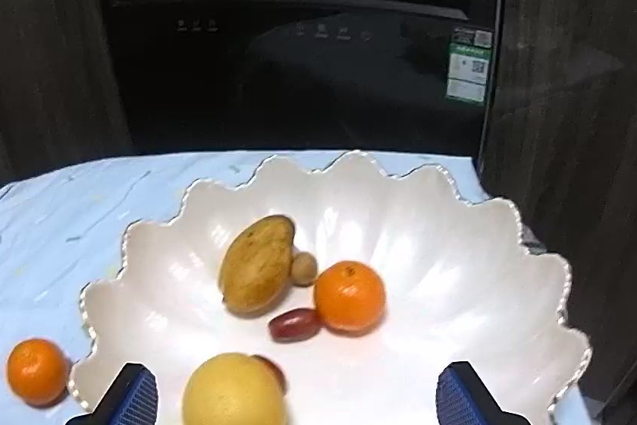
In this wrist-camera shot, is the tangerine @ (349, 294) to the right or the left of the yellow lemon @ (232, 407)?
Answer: Right
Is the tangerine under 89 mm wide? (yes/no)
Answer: Yes
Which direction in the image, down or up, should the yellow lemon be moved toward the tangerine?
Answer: Up
